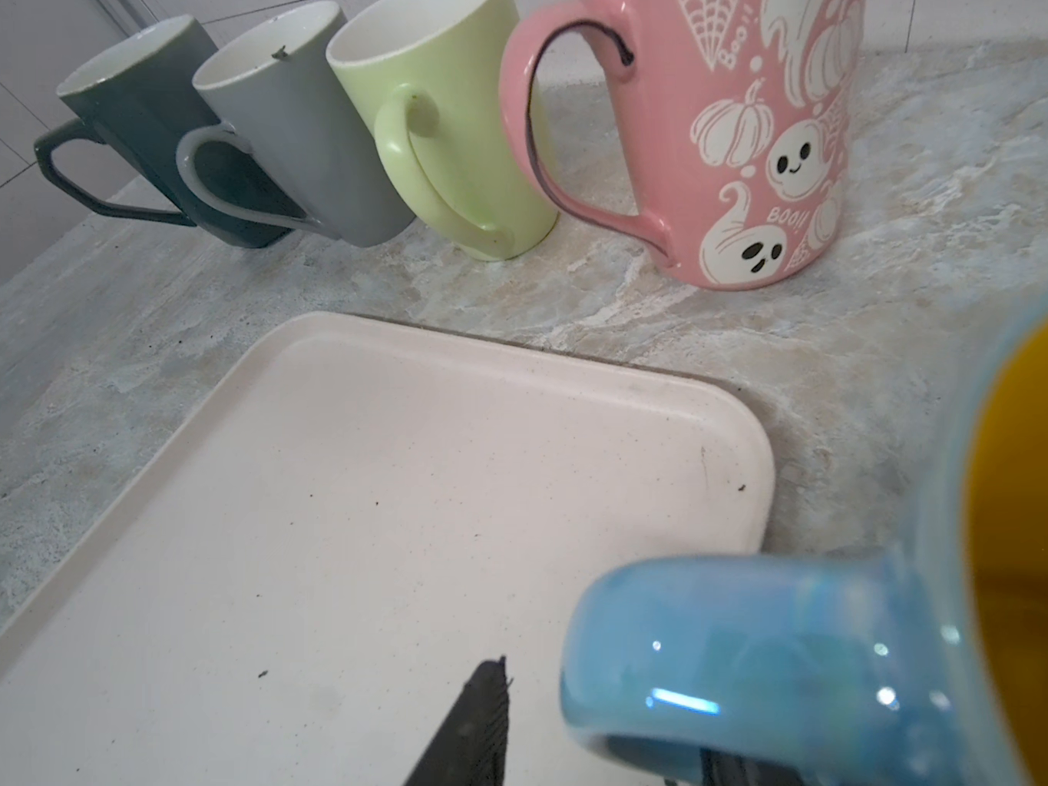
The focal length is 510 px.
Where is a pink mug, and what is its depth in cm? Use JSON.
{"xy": [716, 17], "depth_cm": 14.1}
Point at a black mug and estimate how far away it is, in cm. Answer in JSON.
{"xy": [133, 97], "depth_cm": 28.1}
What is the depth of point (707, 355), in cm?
20.8
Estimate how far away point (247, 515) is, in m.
0.223
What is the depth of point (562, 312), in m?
0.246
